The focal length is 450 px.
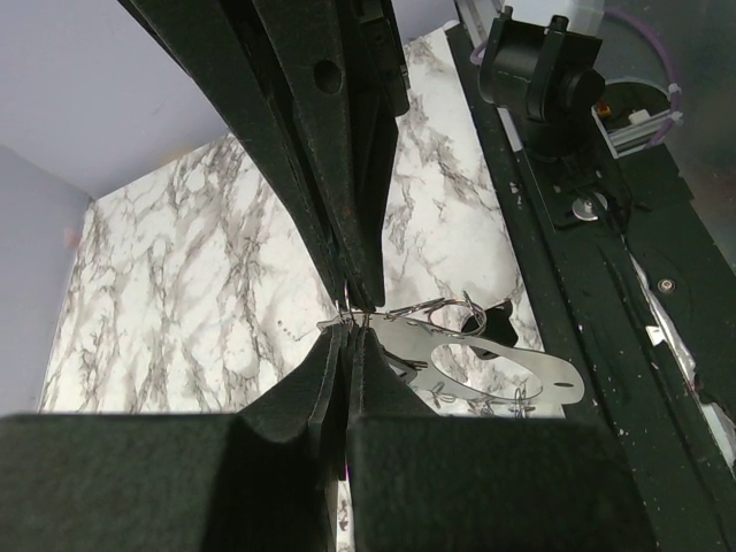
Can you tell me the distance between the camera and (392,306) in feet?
1.548

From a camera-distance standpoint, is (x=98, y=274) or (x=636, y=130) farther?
(x=98, y=274)

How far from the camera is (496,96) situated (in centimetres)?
38.1

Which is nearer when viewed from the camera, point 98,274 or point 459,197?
point 459,197

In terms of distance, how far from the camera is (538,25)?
1.109 feet

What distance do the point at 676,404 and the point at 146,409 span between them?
22.26 inches

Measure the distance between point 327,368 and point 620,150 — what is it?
1.453ft

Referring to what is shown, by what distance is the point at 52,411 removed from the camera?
64.2cm

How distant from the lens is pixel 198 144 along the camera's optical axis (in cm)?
79.4

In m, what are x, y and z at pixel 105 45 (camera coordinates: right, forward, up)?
(-0.375, 0.627, 0.332)

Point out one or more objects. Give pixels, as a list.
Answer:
- keyring (345, 308)

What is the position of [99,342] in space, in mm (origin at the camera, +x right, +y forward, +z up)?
(-402, 660, -89)

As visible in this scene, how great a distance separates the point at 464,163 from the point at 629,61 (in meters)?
0.198

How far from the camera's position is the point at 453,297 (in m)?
0.447

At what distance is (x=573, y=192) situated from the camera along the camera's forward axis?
430 mm

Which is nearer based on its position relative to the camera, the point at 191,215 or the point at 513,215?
the point at 513,215

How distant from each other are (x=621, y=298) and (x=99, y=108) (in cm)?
78.0

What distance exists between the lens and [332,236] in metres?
0.154
